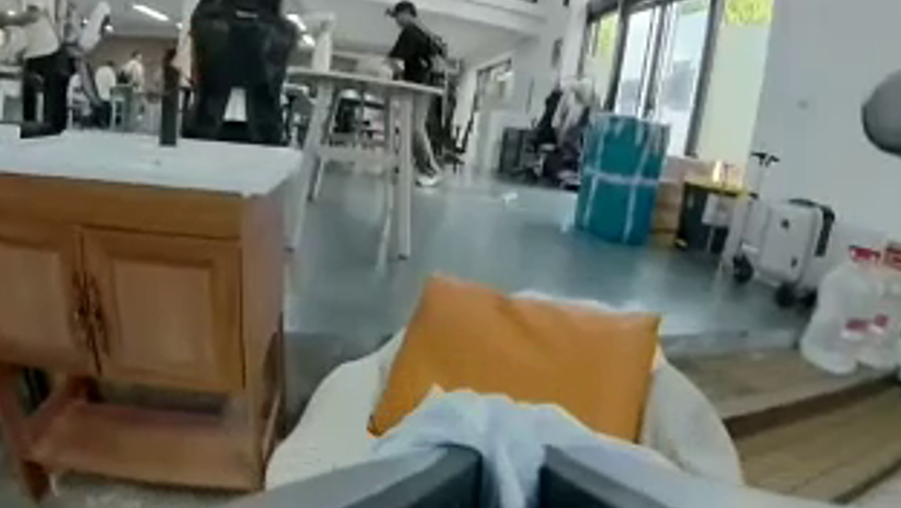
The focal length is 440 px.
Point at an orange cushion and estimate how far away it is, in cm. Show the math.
Pixel: (541, 350)
Edges: (398, 353), (642, 398)
Apparent size = sqrt((642 - 398)^2 + (398 - 353)^2) = 248 px
Real size ≈ 50.8 cm
Depth = focal length * real size / apparent size = 440 * 50.8 / 248 = 90.1 cm
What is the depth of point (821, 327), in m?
1.680
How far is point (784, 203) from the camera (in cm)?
219.1
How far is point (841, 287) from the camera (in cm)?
161.6
